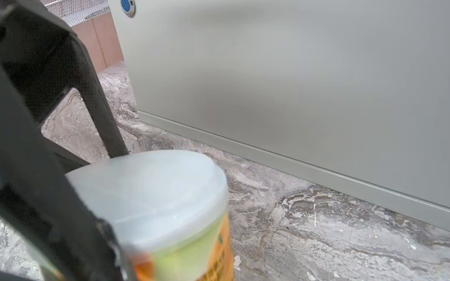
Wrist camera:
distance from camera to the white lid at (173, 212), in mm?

64 mm.

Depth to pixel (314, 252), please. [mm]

231 mm.

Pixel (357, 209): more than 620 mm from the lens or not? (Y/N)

N.

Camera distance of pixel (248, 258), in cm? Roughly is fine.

22 cm.

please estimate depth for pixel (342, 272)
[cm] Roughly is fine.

22 cm.

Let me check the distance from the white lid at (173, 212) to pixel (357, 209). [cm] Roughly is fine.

25 cm.

